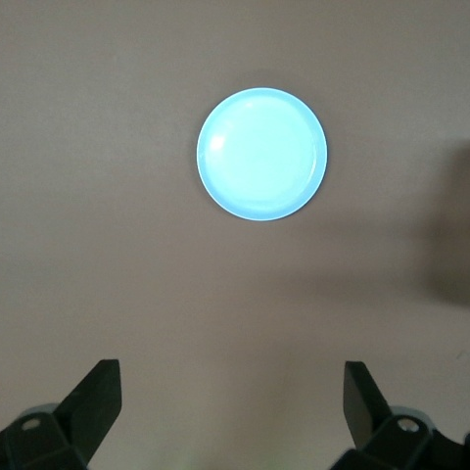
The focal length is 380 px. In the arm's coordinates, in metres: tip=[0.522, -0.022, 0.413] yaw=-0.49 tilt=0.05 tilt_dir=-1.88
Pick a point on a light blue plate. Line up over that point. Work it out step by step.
Light blue plate: at (262, 144)
Spot straight below the gripper: (246, 241)
Gap right in the picture: about 0.027 m
Gap up in the picture: about 0.143 m
Picture right, in the arm's axes = (cos(yaw), sin(yaw)) = (cos(-0.49), sin(-0.49)) = (0.882, -0.471)
Picture up, in the arm's axes = (-sin(yaw), cos(yaw)) = (0.471, 0.882)
Move = gap right * picture right + gap up * picture up = 0.027 * (0.882, -0.471) + 0.143 * (0.471, 0.882) = (0.091, 0.113) m
Goal = tip + move = (0.522, -0.022) + (0.091, 0.113) = (0.613, 0.091) m
Length of the move = sqrt(0.091^2 + 0.113^2) = 0.145 m
Lined up already (within 0.02 m)? 0.145 >= 0.02, so no
